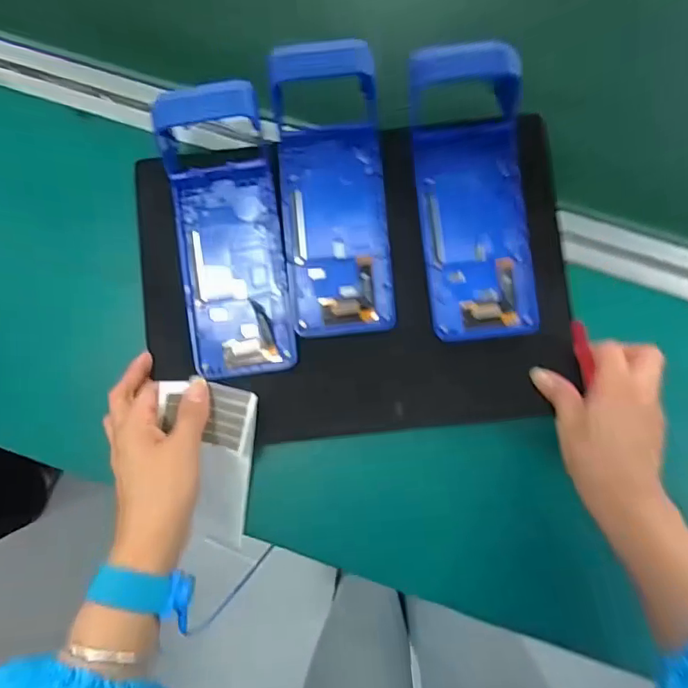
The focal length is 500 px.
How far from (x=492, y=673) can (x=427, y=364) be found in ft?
1.399

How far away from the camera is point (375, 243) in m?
0.404

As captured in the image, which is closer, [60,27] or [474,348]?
[474,348]

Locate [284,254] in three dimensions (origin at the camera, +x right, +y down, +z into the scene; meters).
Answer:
(-0.048, -0.072, 0.406)

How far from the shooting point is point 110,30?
0.780 meters

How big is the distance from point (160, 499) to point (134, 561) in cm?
3.8

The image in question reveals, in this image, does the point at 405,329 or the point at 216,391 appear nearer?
the point at 216,391

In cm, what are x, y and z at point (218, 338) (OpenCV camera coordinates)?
(-10.1, -0.4, 40.5)

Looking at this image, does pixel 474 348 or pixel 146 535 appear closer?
pixel 146 535

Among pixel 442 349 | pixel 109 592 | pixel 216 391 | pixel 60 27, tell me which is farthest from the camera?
pixel 60 27

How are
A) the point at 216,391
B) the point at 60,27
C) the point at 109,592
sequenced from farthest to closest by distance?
1. the point at 60,27
2. the point at 216,391
3. the point at 109,592

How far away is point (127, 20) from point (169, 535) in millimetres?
822

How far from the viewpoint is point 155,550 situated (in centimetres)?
31.0

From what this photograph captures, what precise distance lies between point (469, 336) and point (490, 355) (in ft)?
0.083

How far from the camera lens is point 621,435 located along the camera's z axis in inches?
12.40

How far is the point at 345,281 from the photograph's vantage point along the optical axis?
0.406m

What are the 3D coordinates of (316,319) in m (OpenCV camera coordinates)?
(-0.022, -0.020, 0.402)

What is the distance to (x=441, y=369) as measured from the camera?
0.413 meters

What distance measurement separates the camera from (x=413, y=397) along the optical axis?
41.6 centimetres

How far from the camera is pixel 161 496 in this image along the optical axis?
32.0 centimetres

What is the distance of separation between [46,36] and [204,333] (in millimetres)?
616

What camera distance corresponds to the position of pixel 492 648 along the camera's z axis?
24.71 inches

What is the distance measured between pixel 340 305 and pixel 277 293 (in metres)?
0.052
